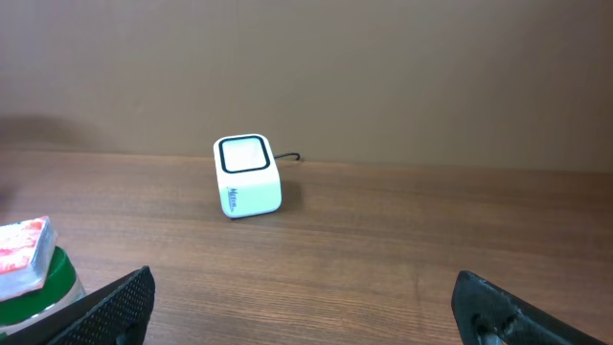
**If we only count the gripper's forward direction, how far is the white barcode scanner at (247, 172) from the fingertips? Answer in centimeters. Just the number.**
34.0

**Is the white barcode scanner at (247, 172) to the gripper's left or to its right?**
left

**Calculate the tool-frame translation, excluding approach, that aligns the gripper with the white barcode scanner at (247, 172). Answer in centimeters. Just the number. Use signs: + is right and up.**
(-8.4, -11.9)

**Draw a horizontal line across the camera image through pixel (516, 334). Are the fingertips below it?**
no

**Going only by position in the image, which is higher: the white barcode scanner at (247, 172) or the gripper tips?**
the white barcode scanner at (247, 172)

